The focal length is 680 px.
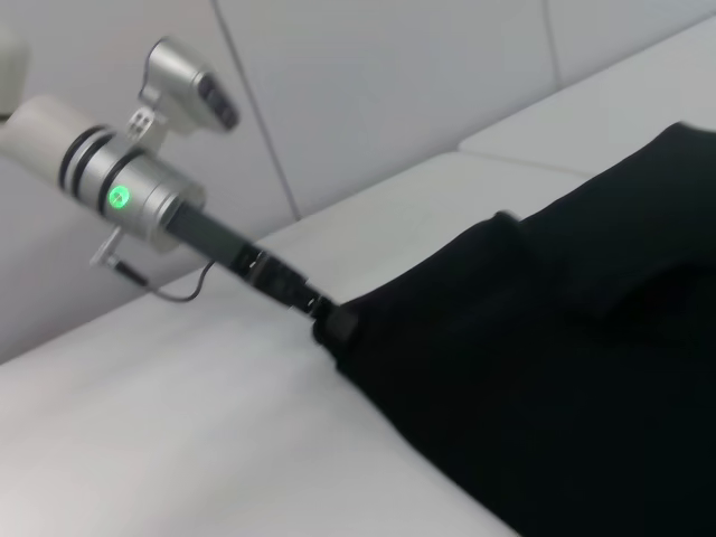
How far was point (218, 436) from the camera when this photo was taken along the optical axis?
0.46m

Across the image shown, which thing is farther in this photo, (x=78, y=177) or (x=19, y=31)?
(x=19, y=31)

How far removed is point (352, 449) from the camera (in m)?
0.40

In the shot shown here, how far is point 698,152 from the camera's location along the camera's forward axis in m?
0.60

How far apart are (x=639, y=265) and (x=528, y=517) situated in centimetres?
22.7

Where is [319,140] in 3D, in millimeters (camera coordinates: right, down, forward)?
(-54, -155, 807)

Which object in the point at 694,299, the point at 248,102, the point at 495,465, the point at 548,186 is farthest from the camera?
the point at 248,102

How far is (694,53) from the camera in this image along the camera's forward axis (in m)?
0.87

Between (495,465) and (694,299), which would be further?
(694,299)

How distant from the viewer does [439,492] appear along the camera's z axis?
347 millimetres

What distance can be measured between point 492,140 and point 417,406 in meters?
0.50

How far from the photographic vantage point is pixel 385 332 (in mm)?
494

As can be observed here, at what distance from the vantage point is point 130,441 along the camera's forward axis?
1.616ft

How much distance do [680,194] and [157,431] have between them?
44.1 cm

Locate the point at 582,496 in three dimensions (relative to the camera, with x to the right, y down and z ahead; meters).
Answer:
(0.100, 0.104, 0.315)

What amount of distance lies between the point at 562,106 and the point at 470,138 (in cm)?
11.9

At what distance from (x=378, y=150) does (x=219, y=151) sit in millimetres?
197

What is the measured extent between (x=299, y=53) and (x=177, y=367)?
0.39 m

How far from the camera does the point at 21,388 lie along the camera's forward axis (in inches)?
25.01

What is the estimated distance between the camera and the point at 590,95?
860 millimetres

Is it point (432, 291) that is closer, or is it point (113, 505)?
point (113, 505)

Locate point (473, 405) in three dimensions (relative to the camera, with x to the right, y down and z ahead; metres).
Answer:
(0.064, 0.079, 0.397)

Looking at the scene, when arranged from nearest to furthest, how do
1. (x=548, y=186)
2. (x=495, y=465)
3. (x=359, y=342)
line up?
(x=495, y=465), (x=359, y=342), (x=548, y=186)
